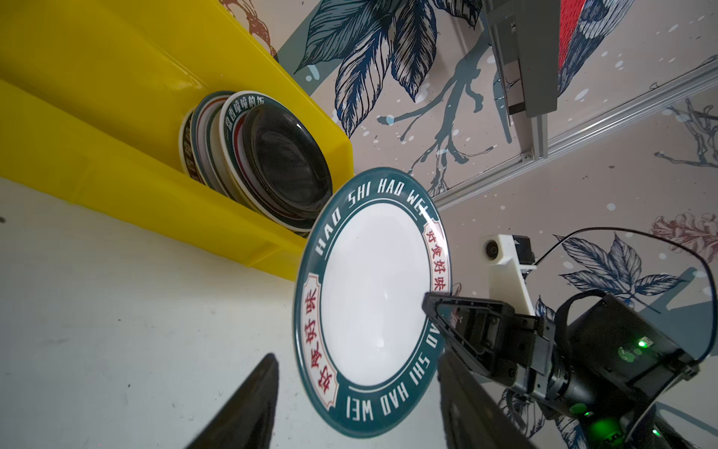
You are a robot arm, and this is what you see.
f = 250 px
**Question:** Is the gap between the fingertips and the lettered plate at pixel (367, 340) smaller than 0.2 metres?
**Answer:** yes

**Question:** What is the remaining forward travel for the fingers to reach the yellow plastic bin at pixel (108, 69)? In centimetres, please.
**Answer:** The yellow plastic bin at pixel (108, 69) is 23.5 centimetres ahead.

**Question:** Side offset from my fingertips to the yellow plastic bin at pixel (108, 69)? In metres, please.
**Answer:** My estimate is 0.250 metres left.

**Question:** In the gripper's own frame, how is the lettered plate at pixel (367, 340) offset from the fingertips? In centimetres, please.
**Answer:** In the gripper's frame, the offset from the fingertips to the lettered plate at pixel (367, 340) is 1.0 centimetres right, 8.1 centimetres down and 7.6 centimetres forward.

